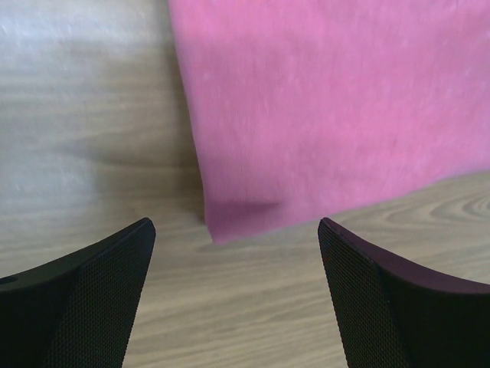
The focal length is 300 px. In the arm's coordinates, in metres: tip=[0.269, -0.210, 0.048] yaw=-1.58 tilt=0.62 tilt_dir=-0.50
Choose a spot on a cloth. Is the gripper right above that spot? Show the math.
Cloth: pixel (331, 106)
Going straight down, the gripper lands at: (226, 213)
Error right in the picture ≈ 0.057 m
Error up in the picture ≈ 0.055 m
Picture right, in the arm's axes = (cos(yaw), sin(yaw)) = (cos(-1.58), sin(-1.58)) = (-0.009, -1.000)
Picture up, in the arm's axes = (-sin(yaw), cos(yaw)) = (1.000, -0.009)
Move = error right × picture right + error up × picture up = 0.057 × (-0.009, -1.000) + 0.055 × (1.000, -0.009) = (0.054, -0.057) m
Target = tip + move = (0.269, -0.210) + (0.054, -0.057) = (0.323, -0.267) m
Distance to move = √(0.054² + (-0.057)²) = 0.079 m
Lined up (within 0.02 m)? 0.079 ≥ 0.02, so no
